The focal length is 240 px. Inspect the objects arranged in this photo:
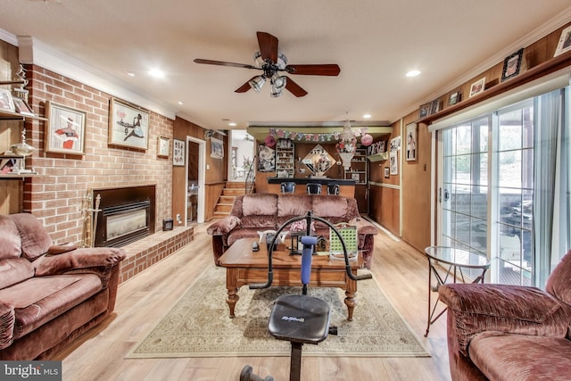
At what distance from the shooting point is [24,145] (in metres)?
2.07

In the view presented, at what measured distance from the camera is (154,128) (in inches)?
162

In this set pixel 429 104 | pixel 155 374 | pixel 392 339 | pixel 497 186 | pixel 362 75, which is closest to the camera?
pixel 155 374

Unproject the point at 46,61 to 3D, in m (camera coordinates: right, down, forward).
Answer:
(-2.32, -1.26, 2.35)

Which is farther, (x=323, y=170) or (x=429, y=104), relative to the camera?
(x=323, y=170)

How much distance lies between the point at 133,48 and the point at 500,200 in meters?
3.94

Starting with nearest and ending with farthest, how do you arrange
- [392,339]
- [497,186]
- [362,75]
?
1. [392,339]
2. [497,186]
3. [362,75]

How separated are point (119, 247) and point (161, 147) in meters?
1.82

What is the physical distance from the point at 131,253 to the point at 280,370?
2.38 metres

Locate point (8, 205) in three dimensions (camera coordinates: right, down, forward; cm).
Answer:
(-249, 14, 218)

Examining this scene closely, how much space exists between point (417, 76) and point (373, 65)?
697mm

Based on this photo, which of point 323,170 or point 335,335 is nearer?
point 335,335

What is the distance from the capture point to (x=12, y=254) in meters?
1.81

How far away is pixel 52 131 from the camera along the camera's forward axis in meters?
2.40

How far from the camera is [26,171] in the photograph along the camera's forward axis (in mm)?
2146

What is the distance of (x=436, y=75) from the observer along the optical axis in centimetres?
291

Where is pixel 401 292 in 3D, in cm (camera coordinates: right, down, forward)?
(123, 108, 258)

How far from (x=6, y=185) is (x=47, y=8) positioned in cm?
153

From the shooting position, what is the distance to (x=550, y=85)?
1754 mm

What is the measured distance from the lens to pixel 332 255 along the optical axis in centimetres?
207

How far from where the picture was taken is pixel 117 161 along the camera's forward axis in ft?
10.8

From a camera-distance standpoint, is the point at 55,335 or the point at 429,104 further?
the point at 429,104

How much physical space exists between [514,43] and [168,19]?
2994mm
